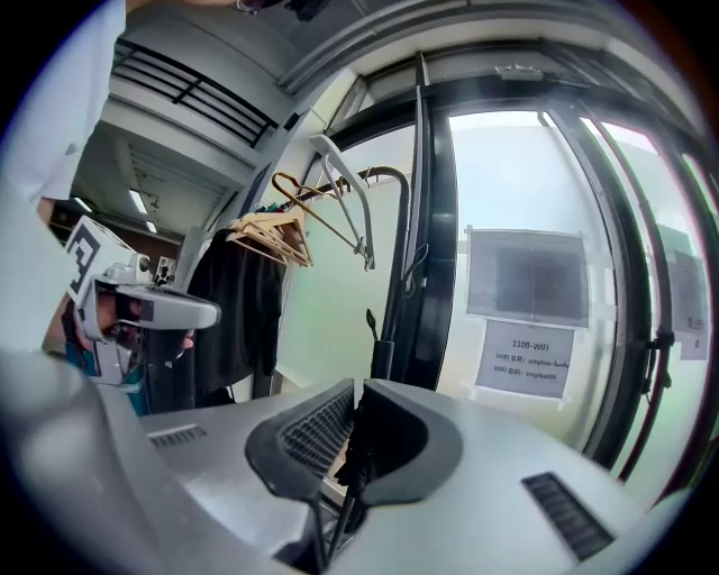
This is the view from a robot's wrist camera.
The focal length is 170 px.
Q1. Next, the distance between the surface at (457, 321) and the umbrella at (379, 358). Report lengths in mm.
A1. 382 mm.

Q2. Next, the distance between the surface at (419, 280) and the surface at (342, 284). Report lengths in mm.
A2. 403 mm.

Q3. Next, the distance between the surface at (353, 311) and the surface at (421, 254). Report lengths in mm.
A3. 502 mm.

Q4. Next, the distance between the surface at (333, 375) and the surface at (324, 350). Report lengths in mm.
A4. 128 mm.

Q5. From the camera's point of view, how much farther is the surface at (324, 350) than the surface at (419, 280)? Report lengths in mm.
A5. 254 mm.

